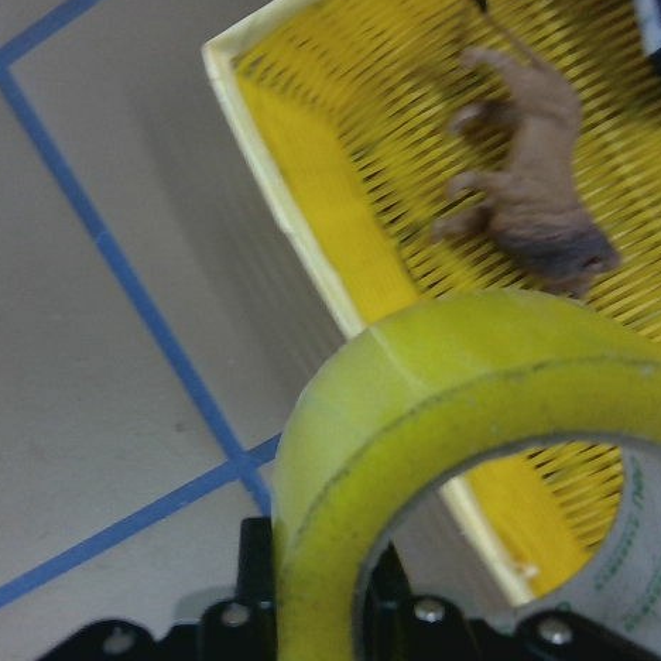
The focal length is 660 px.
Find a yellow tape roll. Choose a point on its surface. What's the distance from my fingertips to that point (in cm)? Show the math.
Where the fingertips would meet: at (312, 558), depth ≈ 16.0 cm
Yellow tape roll: at (456, 379), depth ≈ 12.0 cm
Ahead = object depth − fingertip depth = 12.0 − 16.0 = -4.0 cm
Right of the fingertips ≈ 2.3 cm
Down from the fingertips ≈ -4.7 cm
Straight-line distance = √(ahead² + right² + down²) = √((-4.0)² + 2.3² + (-4.7)²) = 6.6 cm
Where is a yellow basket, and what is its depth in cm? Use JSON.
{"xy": [341, 82], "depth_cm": 30.0}
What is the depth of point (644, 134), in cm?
28.9
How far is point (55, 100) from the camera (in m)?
0.333
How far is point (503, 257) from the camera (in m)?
0.303
